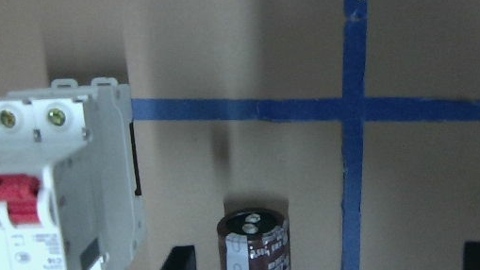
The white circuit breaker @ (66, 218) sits 9.0 centimeters from the gripper's fingertips.
